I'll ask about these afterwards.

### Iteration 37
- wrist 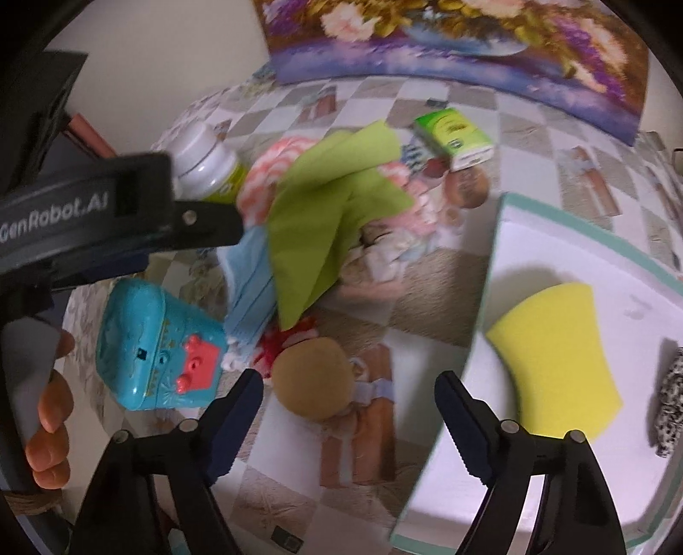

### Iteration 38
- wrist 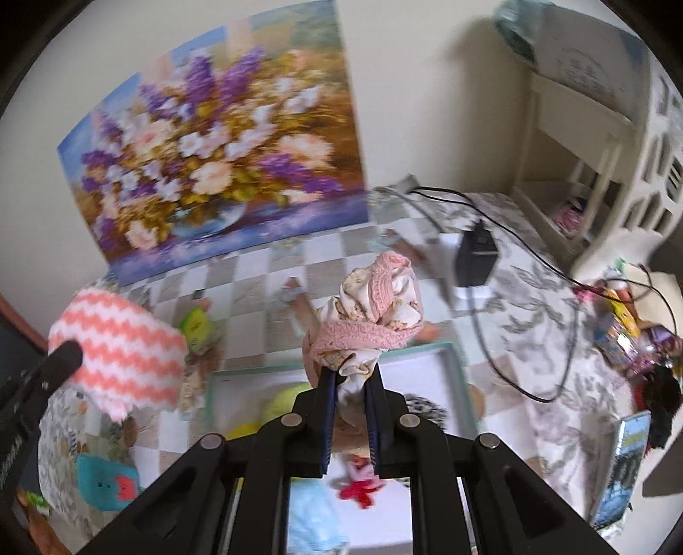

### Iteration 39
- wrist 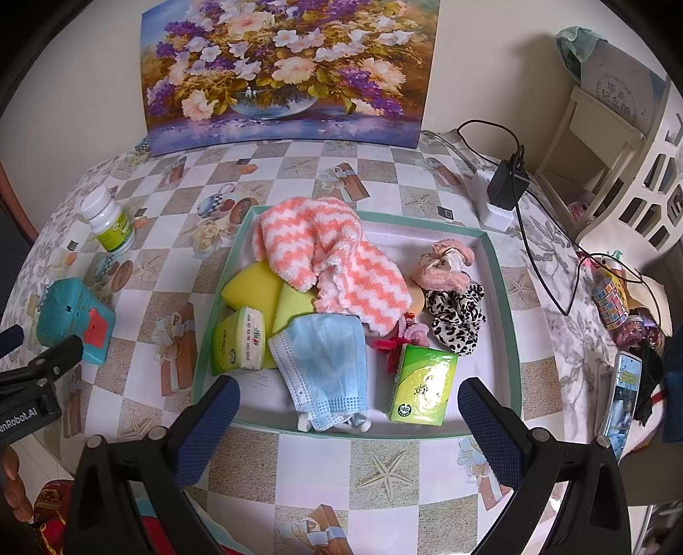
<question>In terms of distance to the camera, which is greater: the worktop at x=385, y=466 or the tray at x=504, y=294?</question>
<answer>the tray</answer>
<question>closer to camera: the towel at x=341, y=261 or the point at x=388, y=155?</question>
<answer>the towel at x=341, y=261</answer>
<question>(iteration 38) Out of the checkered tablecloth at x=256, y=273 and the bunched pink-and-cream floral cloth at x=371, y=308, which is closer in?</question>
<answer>the bunched pink-and-cream floral cloth</answer>
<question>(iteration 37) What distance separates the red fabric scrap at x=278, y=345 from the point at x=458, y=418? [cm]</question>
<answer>11.4 centimetres</answer>
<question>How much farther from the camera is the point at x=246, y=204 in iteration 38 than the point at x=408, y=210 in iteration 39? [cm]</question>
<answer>5.3 centimetres</answer>
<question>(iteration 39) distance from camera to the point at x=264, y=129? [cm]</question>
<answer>40.9 centimetres</answer>
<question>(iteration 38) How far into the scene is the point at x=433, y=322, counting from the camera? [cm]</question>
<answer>32.0 centimetres</answer>
